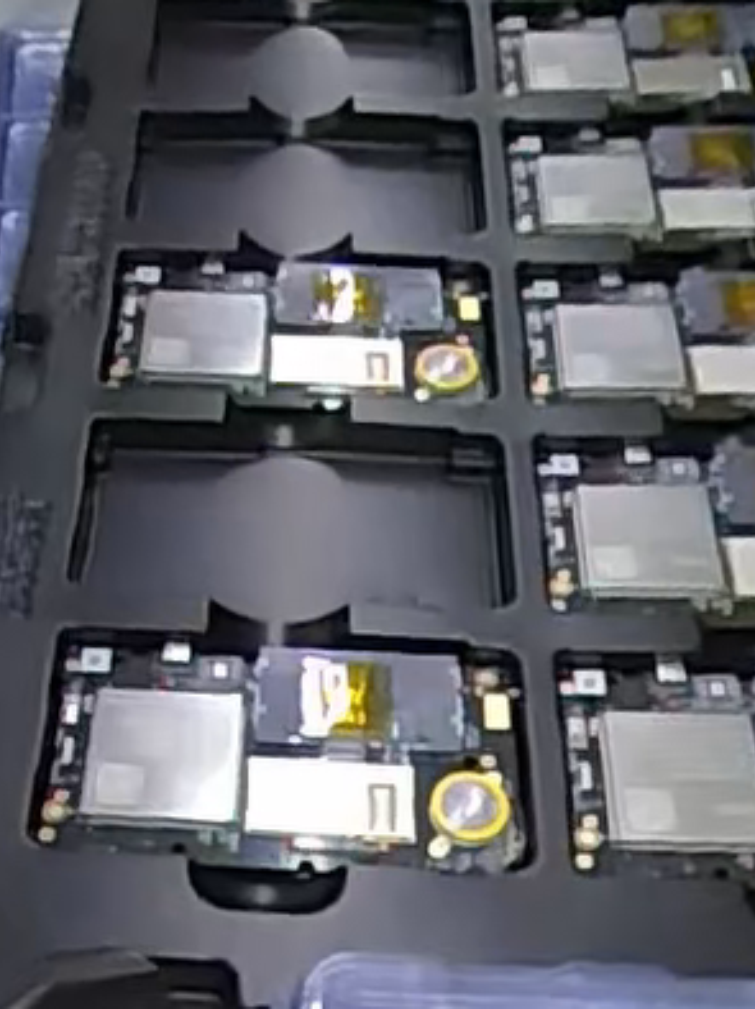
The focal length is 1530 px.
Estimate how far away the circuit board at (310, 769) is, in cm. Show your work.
Edge pixels: (51, 742), (519, 769)
Real size ≈ 12.7 cm
Size in the image = √((519 − 51)² + (769 − 742)²) = 469 px
Distance = focal length × real size / size in the image = 1530 × 12.7 / 469 = 41.4 cm
